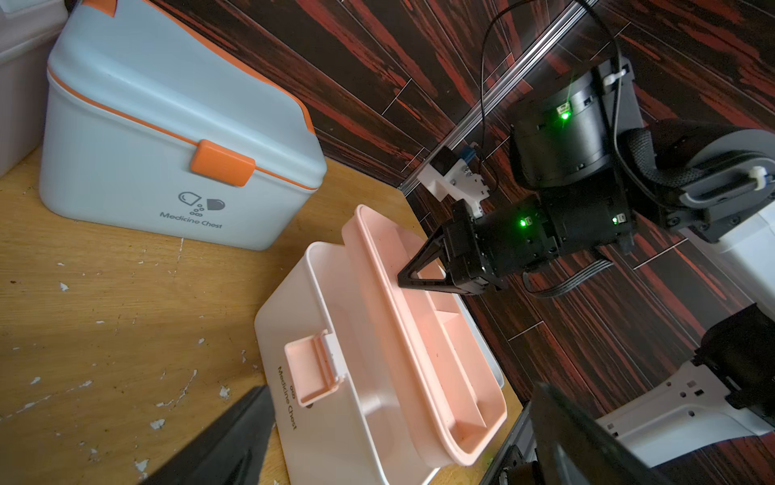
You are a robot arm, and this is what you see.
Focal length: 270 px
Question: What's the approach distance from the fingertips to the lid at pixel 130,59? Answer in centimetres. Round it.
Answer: 17 cm.

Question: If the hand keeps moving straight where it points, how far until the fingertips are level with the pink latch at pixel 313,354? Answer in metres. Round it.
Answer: 0.10 m.

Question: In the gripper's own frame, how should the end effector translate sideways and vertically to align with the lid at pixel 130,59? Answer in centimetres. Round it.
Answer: 20 cm left, then 11 cm up.

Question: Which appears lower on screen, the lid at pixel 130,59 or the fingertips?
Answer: The fingertips.

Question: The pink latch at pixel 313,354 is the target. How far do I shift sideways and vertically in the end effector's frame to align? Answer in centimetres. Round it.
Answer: 7 cm left, then 9 cm down.

